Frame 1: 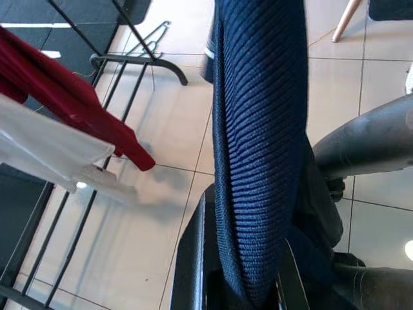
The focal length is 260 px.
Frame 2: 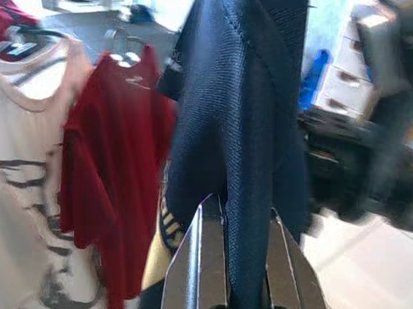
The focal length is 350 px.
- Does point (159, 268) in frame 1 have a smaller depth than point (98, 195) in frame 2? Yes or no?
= no
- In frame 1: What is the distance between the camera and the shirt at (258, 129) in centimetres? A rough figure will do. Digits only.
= 6
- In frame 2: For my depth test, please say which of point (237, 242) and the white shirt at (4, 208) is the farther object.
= white shirt at (4, 208)
